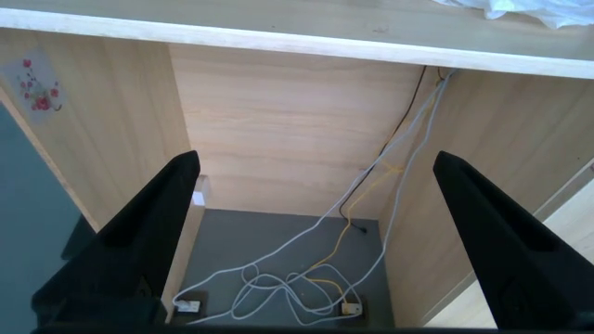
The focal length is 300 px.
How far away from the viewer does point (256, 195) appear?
1.250 meters

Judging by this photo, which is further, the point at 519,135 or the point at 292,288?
the point at 292,288

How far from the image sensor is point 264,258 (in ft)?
3.929

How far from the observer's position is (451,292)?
2.522 feet

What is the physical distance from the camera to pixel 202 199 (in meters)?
1.117

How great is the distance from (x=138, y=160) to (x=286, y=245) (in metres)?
0.698

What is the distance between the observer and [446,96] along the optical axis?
0.833 metres

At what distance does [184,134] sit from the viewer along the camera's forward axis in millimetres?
991

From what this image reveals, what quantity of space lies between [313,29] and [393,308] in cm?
108.2

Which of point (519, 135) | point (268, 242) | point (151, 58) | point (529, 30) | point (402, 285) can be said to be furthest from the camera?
point (268, 242)

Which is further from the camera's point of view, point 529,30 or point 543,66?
point 529,30

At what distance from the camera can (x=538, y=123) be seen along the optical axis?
1.775 feet

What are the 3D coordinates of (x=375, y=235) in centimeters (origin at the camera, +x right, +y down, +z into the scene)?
(31.1, 23.9, 128.6)

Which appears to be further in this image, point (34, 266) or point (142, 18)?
point (34, 266)

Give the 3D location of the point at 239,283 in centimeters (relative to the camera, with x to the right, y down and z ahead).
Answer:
(-21.3, 38.4, 113.6)

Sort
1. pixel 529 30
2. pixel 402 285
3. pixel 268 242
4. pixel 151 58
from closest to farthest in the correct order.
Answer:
pixel 529 30, pixel 151 58, pixel 402 285, pixel 268 242

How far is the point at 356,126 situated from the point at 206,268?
0.741 metres

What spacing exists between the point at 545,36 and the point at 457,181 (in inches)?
12.90

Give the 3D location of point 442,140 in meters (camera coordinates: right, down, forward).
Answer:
(0.386, -0.098, 0.848)

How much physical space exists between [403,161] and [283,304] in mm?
646

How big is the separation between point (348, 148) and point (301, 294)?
1.778 feet

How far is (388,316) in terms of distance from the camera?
110.7cm

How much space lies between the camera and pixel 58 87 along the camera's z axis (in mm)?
402
